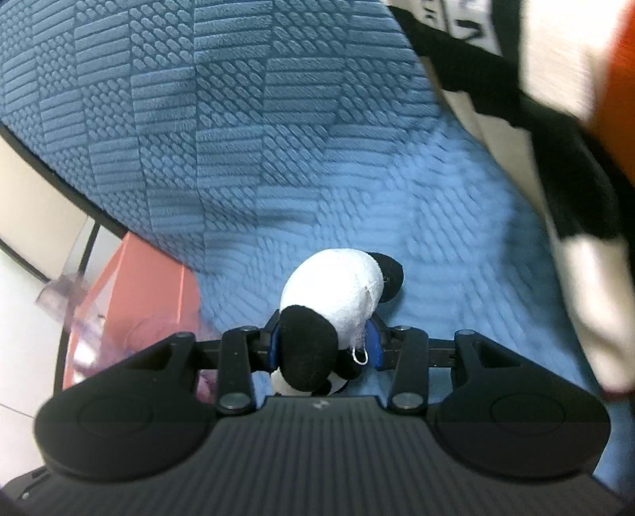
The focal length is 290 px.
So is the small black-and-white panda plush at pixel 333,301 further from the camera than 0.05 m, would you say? Yes
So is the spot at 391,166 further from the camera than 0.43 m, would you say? No
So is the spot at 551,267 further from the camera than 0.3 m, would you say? No
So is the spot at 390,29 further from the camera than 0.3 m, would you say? No
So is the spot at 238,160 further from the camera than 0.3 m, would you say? No
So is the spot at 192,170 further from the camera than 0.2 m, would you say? Yes
